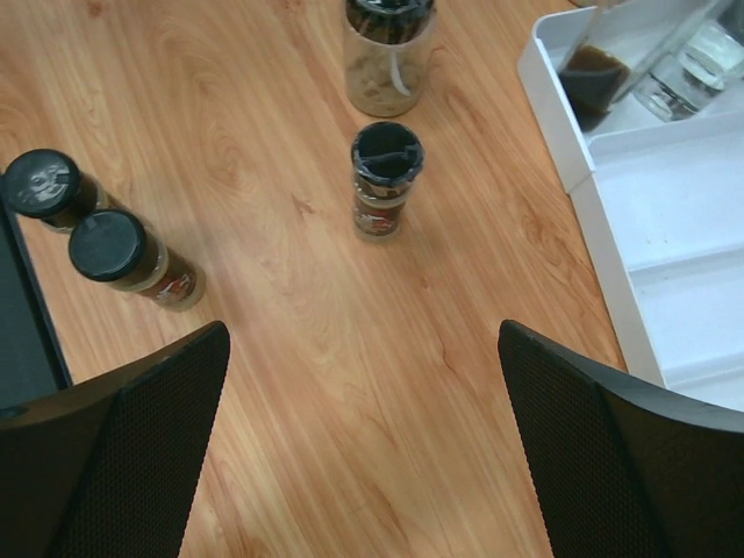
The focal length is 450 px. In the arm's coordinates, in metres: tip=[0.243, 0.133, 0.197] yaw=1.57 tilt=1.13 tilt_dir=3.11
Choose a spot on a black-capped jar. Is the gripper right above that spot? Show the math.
Black-capped jar: pixel (44, 188)
Spot straight below the gripper: (351, 371)
Offset right in the picture ≈ -0.169 m
Offset up in the picture ≈ 0.090 m
Picture right, in the arm's axes = (cos(yaw), sin(yaw)) = (cos(1.57), sin(1.57)) = (0.001, 1.000)
Picture up, in the arm's axes = (-sin(yaw), cos(yaw)) = (-1.000, 0.001)
Move = offset right × picture right + offset up × picture up = -0.169 × (0.001, 1.000) + 0.090 × (-1.000, 0.001) = (-0.090, -0.169) m
New position = tip + move = (0.243, 0.133) + (-0.090, -0.169) = (0.153, -0.036) m
Distance to move = √((-0.090)² + (-0.169)²) = 0.191 m
Lined up (within 0.02 m)? 0.191 ≥ 0.02, so no
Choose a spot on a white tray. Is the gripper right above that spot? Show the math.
White tray: pixel (655, 188)
Spot straight below the gripper: (351, 371)
Offset right in the picture ≈ 0.245 m
Offset up in the picture ≈ 0.144 m
Picture right, in the arm's axes = (cos(yaw), sin(yaw)) = (cos(1.57), sin(1.57)) = (0.001, 1.000)
Picture up, in the arm's axes = (-sin(yaw), cos(yaw)) = (-1.000, 0.001)
Move = offset right × picture right + offset up × picture up = 0.245 × (0.001, 1.000) + 0.144 × (-1.000, 0.001) = (-0.144, 0.245) m
New position = tip + move = (0.243, 0.133) + (-0.144, 0.245) = (0.099, 0.378) m
Distance to move = √((-0.144)² + 0.245²) = 0.284 m
Lined up (within 0.02 m)? 0.284 ≥ 0.02, so no
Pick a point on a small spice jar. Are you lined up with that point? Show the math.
Small spice jar: pixel (114, 250)
Spot straight below the gripper: (351, 371)
Offset right in the picture ≈ -0.126 m
Offset up in the picture ≈ 0.055 m
Picture right, in the arm's axes = (cos(yaw), sin(yaw)) = (cos(1.57), sin(1.57)) = (0.001, 1.000)
Picture up, in the arm's axes = (-sin(yaw), cos(yaw)) = (-1.000, 0.001)
Move = offset right × picture right + offset up × picture up = -0.126 × (0.001, 1.000) + 0.055 × (-1.000, 0.001) = (-0.055, -0.126) m
New position = tip + move = (0.243, 0.133) + (-0.055, -0.126) = (0.188, 0.007) m
Distance to move = √((-0.055)² + (-0.126)²) = 0.137 m
Lined up (within 0.02 m)? 0.137 ≥ 0.02, so no
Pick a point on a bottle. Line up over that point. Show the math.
Bottle: pixel (388, 34)
Spot straight below the gripper: (351, 371)
Offset right in the picture ≈ 0.020 m
Offset up in the picture ≈ 0.203 m
Picture right, in the arm's axes = (cos(yaw), sin(yaw)) = (cos(1.57), sin(1.57)) = (0.001, 1.000)
Picture up, in the arm's axes = (-sin(yaw), cos(yaw)) = (-1.000, 0.001)
Move = offset right × picture right + offset up × picture up = 0.020 × (0.001, 1.000) + 0.203 × (-1.000, 0.001) = (-0.203, 0.020) m
New position = tip + move = (0.243, 0.133) + (-0.203, 0.020) = (0.040, 0.153) m
Distance to move = √((-0.203)² + 0.020²) = 0.204 m
Already lined up (within 0.02 m)? 0.204 ≥ 0.02, so no
